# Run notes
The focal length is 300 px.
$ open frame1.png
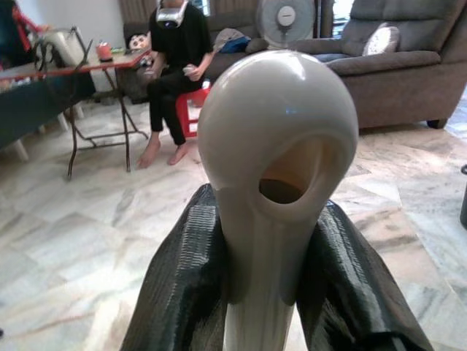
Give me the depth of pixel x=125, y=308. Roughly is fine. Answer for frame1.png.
1.00m
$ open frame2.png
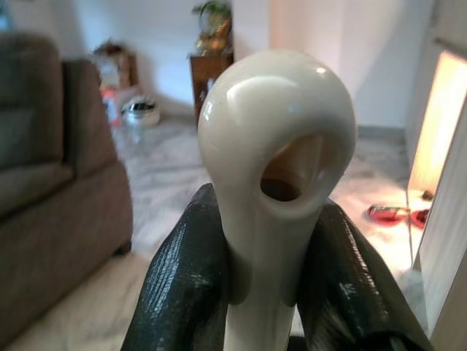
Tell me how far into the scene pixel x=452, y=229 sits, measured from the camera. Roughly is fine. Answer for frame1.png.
1.15m
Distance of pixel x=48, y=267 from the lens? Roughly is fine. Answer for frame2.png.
0.91m
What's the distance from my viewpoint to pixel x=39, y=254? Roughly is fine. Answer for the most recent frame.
0.88m
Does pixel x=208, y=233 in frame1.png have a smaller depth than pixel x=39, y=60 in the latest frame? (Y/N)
Y
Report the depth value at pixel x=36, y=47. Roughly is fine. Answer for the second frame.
0.85m
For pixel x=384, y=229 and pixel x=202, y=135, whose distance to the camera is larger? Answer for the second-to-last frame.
Pixel x=384, y=229
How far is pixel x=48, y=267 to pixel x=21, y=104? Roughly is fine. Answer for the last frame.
0.49m
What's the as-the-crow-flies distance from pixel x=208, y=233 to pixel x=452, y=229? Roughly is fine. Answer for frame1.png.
1.39m
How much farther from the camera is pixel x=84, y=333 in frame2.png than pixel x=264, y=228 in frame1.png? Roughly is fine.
0.89m
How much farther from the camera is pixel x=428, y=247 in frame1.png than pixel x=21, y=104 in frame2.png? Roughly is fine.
0.23m
